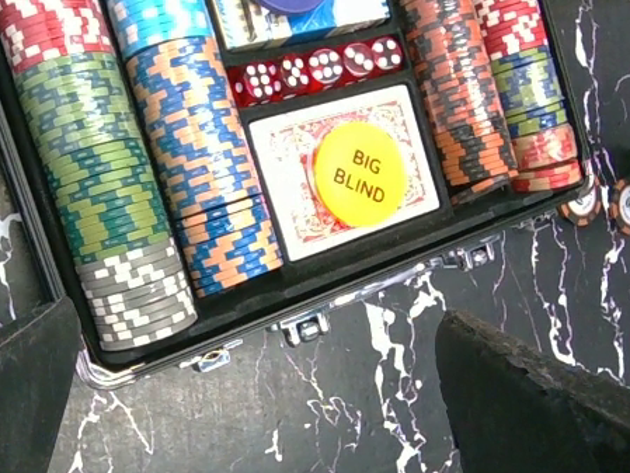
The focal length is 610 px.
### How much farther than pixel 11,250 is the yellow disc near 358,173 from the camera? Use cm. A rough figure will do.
4

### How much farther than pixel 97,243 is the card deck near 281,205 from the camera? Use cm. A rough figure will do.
6

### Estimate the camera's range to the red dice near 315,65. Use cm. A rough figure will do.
28

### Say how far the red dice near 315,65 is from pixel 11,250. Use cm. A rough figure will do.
16

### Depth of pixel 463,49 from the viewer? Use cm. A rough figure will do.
31

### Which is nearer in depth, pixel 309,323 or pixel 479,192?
pixel 309,323

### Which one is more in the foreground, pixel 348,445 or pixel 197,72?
pixel 197,72

